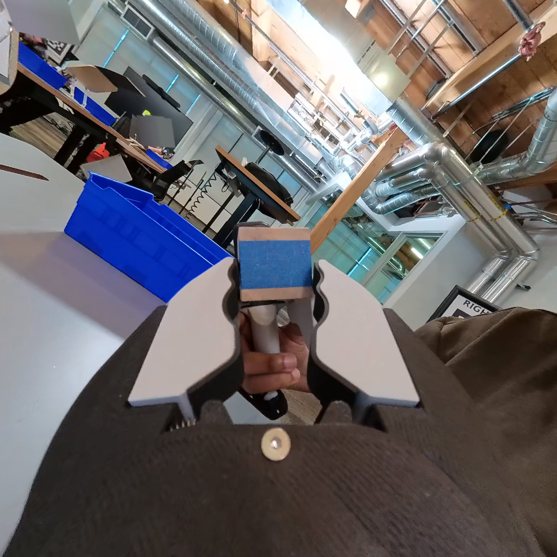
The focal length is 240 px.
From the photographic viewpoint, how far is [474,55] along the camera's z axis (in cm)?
228.1

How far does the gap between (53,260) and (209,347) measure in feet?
1.149

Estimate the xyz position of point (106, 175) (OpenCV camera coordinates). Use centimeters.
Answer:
(-194.4, -115.4, 276.9)

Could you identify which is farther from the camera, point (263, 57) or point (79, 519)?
point (263, 57)

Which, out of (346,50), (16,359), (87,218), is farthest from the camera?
(346,50)

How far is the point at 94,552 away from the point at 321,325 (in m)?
0.068

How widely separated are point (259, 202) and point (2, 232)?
229.4cm

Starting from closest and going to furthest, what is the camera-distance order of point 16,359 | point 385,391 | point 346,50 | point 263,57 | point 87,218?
point 385,391
point 16,359
point 87,218
point 346,50
point 263,57

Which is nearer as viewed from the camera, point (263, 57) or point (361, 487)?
point (361, 487)

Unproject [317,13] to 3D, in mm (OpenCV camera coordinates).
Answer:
(333, -2281, 2101)

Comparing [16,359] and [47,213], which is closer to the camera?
[16,359]

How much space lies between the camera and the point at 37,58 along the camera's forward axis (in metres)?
1.613

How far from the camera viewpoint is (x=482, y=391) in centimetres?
29.7

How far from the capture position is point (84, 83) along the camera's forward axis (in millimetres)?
2019

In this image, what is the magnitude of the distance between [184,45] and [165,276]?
639.2 cm

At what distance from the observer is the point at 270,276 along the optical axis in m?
0.125

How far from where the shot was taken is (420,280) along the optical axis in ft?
9.868

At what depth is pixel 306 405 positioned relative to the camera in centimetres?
189.6

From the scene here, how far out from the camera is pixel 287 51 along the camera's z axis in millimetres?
3926

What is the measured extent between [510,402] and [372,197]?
430.9cm

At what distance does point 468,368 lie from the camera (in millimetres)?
323

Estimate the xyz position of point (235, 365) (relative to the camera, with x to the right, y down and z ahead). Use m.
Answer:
(-0.013, 0.026, 0.072)

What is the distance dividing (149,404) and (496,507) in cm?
7.5
